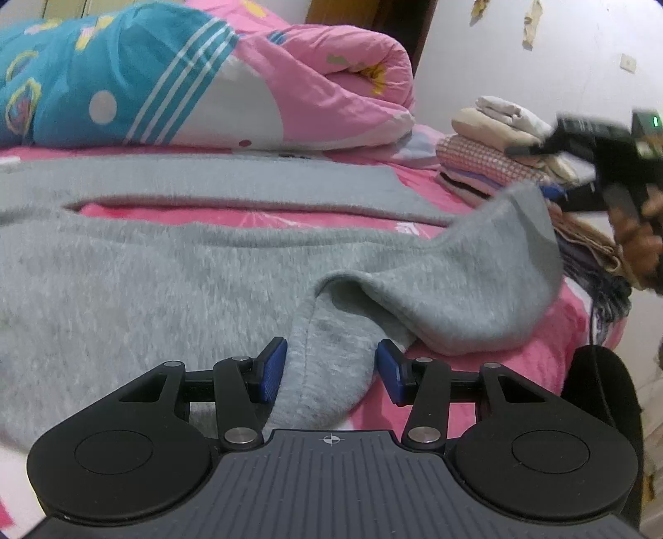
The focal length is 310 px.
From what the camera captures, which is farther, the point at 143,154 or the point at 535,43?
the point at 535,43

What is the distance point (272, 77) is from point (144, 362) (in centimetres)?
44.9

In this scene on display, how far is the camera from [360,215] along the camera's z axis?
0.376 meters

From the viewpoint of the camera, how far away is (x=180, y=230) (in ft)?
0.733

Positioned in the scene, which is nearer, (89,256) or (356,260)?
(89,256)

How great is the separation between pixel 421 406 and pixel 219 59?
0.499 meters

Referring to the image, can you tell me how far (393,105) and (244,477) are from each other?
0.749 meters

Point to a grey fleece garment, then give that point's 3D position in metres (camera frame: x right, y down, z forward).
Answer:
[166, 265], at (-0.115, -0.003, 0.191)

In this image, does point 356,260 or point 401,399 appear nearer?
point 401,399

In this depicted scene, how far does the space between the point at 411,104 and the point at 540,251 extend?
0.654 meters

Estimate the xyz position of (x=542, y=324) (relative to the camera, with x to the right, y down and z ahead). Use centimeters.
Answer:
(22.3, 5.7, 27.0)

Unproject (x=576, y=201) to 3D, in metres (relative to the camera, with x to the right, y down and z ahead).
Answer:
(0.271, -0.077, 0.259)

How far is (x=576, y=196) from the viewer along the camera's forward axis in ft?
0.841

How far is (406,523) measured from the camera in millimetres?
38

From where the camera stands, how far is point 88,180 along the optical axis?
0.286 metres

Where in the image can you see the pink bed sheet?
[461, 418]

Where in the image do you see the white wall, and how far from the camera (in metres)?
(539, 50), 1.034 metres

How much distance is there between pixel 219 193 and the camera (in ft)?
1.042

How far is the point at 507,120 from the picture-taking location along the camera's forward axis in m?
0.480

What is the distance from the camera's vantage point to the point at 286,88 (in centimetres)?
43.3
